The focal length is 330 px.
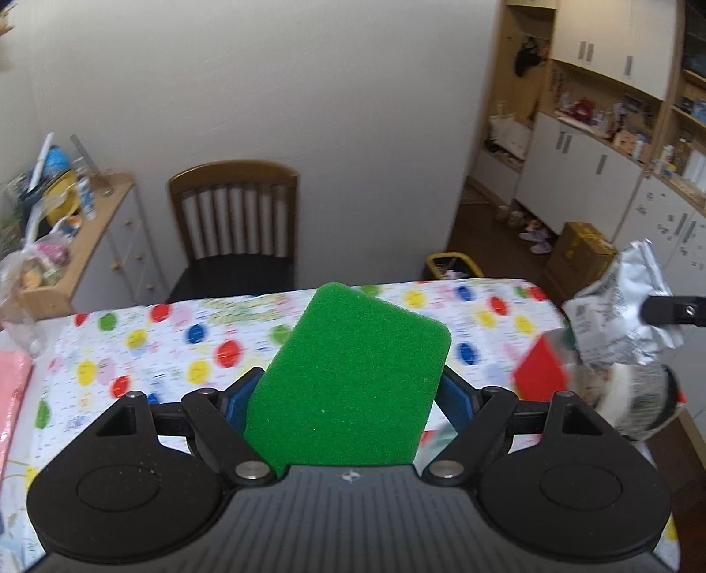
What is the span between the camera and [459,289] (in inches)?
24.81

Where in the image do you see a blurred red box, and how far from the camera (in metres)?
(541,375), 0.408 metres

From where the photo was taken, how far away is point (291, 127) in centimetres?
97.8

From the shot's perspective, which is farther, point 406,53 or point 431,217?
point 431,217

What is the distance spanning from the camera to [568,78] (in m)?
1.75

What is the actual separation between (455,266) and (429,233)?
22.1cm

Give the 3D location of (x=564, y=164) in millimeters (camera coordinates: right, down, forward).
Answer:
(1521, -917, 1850)

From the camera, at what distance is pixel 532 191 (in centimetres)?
223.3

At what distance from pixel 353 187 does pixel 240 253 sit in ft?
1.60

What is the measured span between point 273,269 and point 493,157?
243.8cm

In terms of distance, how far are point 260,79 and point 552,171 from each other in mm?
2118

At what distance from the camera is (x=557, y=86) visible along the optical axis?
5.920 feet

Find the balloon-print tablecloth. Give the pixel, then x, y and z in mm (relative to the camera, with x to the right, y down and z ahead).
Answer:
(177, 353), at (-272, 95, 465)

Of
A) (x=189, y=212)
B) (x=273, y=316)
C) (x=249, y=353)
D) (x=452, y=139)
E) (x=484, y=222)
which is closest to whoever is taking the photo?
(x=249, y=353)

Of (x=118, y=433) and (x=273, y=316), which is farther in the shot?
(x=273, y=316)

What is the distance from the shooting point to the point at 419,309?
582 millimetres

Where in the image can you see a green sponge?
(353, 379)

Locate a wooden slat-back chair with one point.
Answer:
(234, 221)

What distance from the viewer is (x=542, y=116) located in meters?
1.93

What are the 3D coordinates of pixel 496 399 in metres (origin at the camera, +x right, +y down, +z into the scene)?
(0.046, 0.033, 0.093)

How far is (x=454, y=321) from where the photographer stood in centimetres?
56.7
